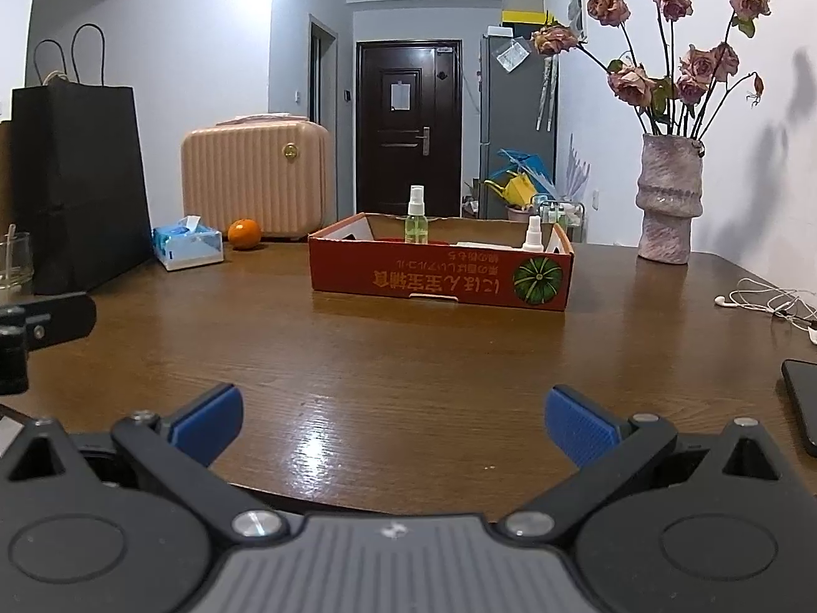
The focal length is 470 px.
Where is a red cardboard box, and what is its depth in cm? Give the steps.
Position in the image: (361, 254)
Opposite edges: (309, 247), (571, 269)
Apparent span = √((571 − 309)² + (269 − 247)²) = 263 px
True span ≈ 31.7 cm
Depth = focal length × true span / apparent span = 470 × 31.7 / 263 = 56.7 cm
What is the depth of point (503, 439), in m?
0.29
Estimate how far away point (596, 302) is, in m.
0.55
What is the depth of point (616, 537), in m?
0.05
